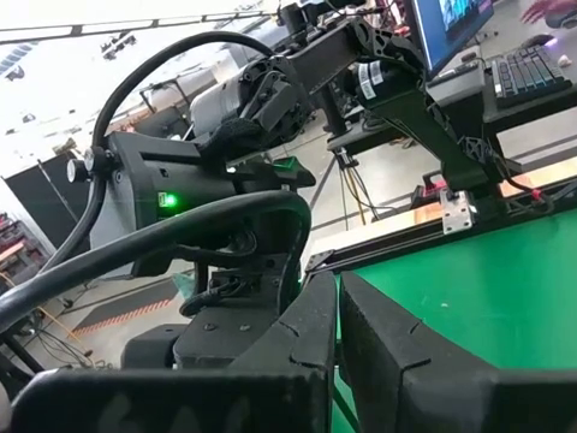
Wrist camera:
point (x=329, y=188) observed depth	3.947 m
range point (x=24, y=237) to point (x=254, y=67)	5.410 m
depth at point (x=33, y=241)	4.719 m
distant one of point (x=535, y=313), point (x=99, y=392)	point (x=535, y=313)
point (x=254, y=67) distance from viewpoint	0.257 m
